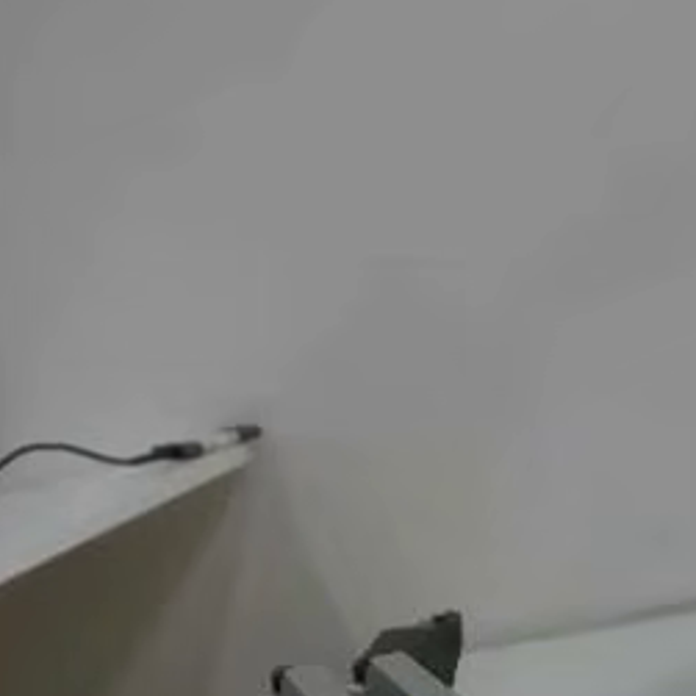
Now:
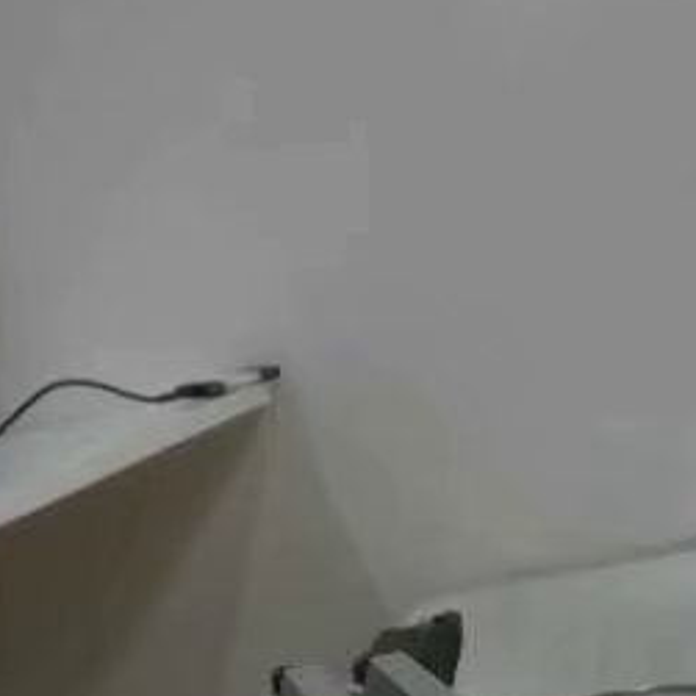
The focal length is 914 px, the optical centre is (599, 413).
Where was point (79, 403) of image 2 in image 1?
[49, 467]
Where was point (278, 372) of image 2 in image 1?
[259, 432]
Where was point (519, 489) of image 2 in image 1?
[505, 552]
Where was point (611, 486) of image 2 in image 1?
[599, 549]
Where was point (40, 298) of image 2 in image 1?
[15, 357]
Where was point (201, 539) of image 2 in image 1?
[176, 604]
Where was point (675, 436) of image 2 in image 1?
[664, 498]
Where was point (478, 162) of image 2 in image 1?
[462, 220]
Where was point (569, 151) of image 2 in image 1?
[555, 209]
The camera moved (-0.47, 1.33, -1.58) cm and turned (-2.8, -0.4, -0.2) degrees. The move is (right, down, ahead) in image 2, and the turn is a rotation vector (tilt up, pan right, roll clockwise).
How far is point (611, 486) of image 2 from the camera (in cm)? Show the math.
Match in image 1: (599, 549)
Lens distortion: small
With the camera's turn undone = (599, 549) rotated by (2.8, 0.4, 0.2) degrees = (605, 504)
Disparity in y = 504 - 486 = 18 px
Pixels from centre = 504 - 413 = 91 px
Depth = (focal length * move down - pixels from centre * move ahead) / disparity = (914 * 1.33 - 91 * (-1.58)) / 18 = (1215.62 - (-143.78)) / 18 = 1359.4 / 18 = 75.5 cm
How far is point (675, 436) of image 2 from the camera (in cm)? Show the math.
Match in image 1: (664, 498)
Lens distortion: small
With the camera's turn undone = (664, 498) rotated by (2.8, 0.4, 0.2) degrees = (670, 453)
Disparity in y = 453 - 436 = 17 px
Pixels from centre = 453 - 413 = 40 px
Depth = (focal length * move down - pixels from centre * move ahead) / disparity = (914 * 1.33 - 40 * (-1.58)) / 17 = (1215.62 - (-63.2)) / 17 = 1278.82 / 17 = 75.2 cm
